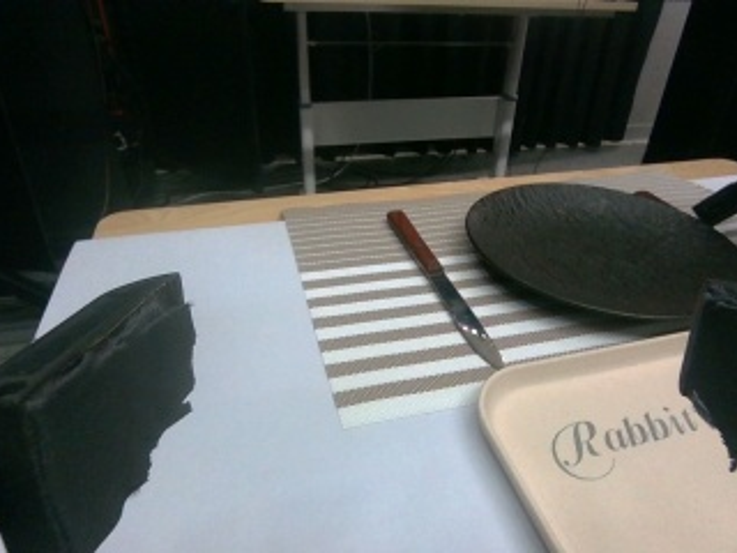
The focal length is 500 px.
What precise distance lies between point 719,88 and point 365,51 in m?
1.191

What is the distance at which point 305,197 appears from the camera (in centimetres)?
53.8

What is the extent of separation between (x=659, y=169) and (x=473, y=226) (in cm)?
38.0

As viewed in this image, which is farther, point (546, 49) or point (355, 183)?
point (546, 49)

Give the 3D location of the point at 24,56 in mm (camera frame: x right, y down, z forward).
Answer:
(-741, -474, 1103)

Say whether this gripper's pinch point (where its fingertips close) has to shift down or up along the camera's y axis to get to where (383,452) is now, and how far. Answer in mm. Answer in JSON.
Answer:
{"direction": "down", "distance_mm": 77}

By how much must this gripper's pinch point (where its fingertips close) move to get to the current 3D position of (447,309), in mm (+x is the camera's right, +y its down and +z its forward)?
(39, 15, 223)

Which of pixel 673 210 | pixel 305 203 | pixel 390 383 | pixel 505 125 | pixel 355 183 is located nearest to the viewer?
pixel 390 383

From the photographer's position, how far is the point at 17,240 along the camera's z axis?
124.3 centimetres

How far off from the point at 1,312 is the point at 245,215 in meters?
1.261

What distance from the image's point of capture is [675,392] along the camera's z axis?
0.269 metres

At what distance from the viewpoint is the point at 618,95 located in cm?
248.0

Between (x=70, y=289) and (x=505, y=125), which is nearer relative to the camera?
(x=70, y=289)

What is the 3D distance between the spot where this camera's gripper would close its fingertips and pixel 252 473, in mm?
159

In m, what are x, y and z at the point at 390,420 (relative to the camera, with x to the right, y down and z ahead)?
(0.011, 0.074, 0.257)

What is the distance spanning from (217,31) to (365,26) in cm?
60.3

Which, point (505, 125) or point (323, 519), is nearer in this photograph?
point (323, 519)

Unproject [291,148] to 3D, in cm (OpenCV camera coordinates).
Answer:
(-33.9, -56.6, 223.2)

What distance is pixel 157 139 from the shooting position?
190.8 centimetres

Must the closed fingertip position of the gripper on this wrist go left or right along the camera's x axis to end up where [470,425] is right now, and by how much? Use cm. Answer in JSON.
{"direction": "right", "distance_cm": 3.8}

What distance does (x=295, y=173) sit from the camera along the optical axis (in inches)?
86.43

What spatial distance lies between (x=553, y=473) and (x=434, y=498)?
2.26 inches

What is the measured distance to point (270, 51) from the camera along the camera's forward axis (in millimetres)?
1951

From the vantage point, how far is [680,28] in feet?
7.806

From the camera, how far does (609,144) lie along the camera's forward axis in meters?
2.622

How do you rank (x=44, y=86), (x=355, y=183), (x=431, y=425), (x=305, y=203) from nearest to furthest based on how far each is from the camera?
1. (x=431, y=425)
2. (x=305, y=203)
3. (x=44, y=86)
4. (x=355, y=183)

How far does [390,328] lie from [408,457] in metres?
0.098
